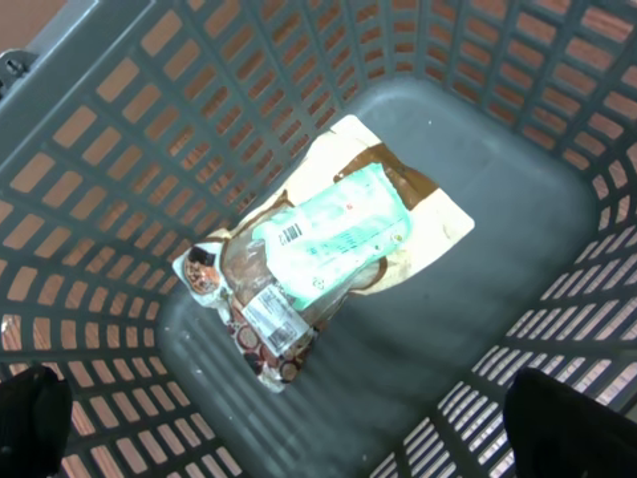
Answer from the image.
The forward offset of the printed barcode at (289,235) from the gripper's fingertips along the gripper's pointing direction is 9.6 in.
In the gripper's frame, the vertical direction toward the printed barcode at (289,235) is down.
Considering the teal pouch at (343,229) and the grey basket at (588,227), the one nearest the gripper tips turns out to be the teal pouch.
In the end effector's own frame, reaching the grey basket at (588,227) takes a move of 9.6 in right, 2.5 in down and 8.9 in forward.
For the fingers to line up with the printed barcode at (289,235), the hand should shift 0.6 in right.
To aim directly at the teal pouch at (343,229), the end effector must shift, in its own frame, down.
